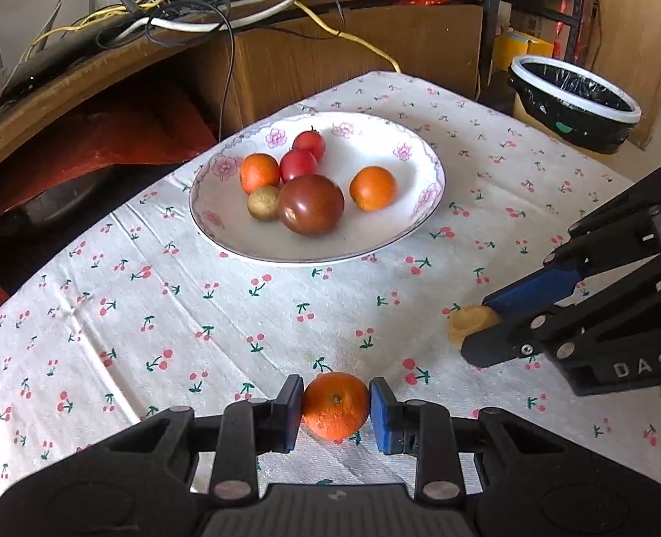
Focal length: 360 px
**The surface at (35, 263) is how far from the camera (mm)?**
292 mm

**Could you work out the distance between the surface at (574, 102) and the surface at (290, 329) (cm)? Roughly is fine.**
53 cm

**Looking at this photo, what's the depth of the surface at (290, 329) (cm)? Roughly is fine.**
20 cm

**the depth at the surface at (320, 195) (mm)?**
217 mm

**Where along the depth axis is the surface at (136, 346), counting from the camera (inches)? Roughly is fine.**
8 in

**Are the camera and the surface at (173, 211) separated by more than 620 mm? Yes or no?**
no

